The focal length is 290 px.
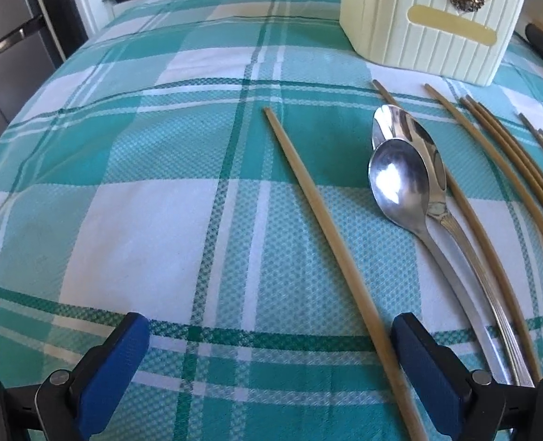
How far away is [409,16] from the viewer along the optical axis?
17.3cm

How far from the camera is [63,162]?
0.546ft

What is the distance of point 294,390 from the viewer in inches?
3.79

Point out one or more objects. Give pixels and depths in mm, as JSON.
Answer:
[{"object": "cream utensil holder", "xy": [430, 33], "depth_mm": 181}, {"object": "lone chopstick", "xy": [336, 246], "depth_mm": 128}]

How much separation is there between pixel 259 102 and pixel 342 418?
7.33 inches

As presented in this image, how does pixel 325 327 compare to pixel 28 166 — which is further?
pixel 28 166

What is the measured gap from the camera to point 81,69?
0.829 feet

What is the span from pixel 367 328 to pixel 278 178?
8.6cm

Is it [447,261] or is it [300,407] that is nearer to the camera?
[300,407]

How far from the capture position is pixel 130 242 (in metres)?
0.132

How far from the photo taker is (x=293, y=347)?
0.347 feet

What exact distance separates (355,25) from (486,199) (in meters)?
0.195

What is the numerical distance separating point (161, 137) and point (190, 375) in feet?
0.459

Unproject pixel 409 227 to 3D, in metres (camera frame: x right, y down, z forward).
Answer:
(0.068, 0.003, 0.131)

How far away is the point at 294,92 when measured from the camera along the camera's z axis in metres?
0.192

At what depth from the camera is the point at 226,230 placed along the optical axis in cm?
13.4

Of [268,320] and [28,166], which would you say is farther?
[28,166]

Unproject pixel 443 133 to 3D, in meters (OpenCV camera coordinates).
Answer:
(0.121, -0.062, 0.171)
